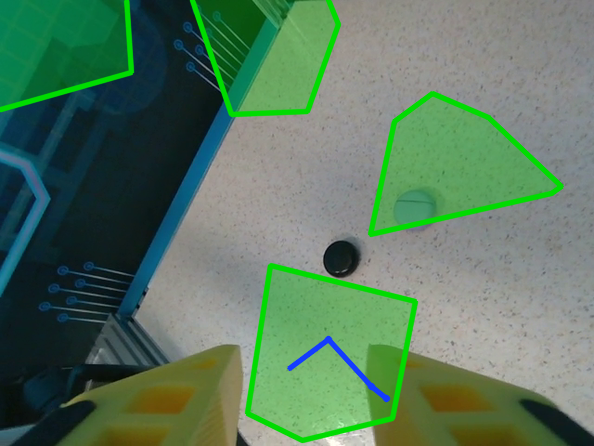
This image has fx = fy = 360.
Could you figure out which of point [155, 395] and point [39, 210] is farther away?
point [39, 210]
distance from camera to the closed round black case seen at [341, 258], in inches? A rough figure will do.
18 in
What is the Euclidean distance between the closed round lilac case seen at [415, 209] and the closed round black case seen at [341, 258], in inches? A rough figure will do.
4 in
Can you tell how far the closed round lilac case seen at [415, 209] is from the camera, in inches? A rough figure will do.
17 in
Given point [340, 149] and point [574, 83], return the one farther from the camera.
point [340, 149]
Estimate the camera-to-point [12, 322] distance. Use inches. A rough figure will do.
25 in
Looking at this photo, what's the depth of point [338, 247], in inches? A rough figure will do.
19 in
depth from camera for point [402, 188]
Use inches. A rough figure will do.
19 in
